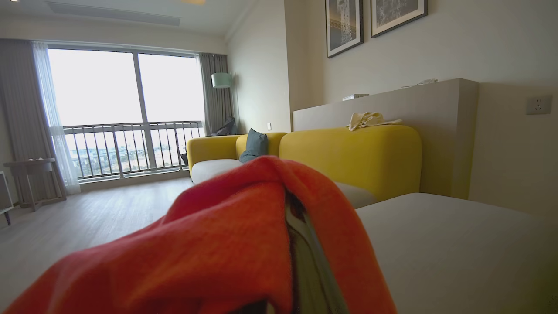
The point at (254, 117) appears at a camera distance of 283.9cm.
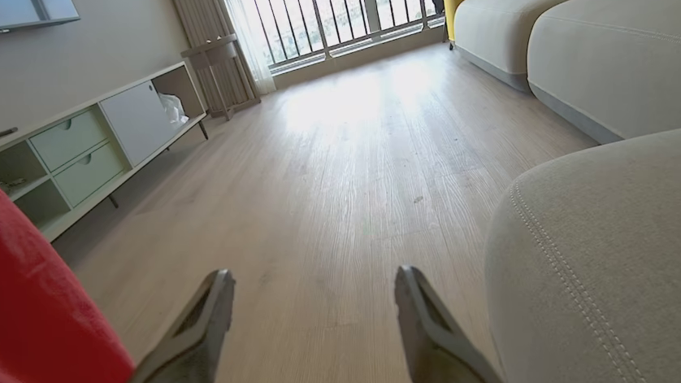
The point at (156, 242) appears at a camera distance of 136.6cm.
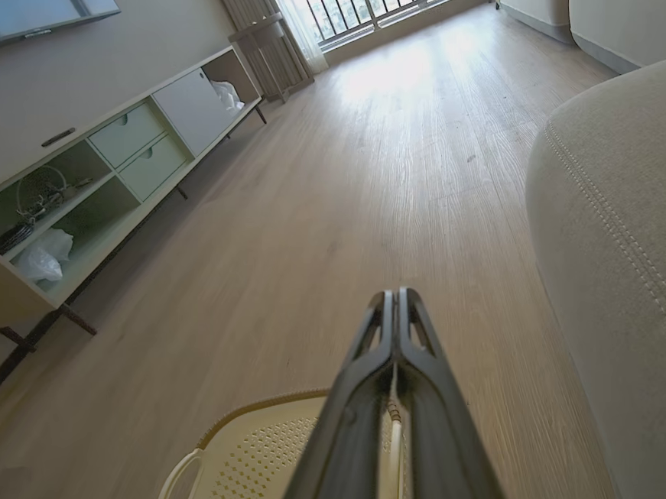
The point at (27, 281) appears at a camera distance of 114.7cm.
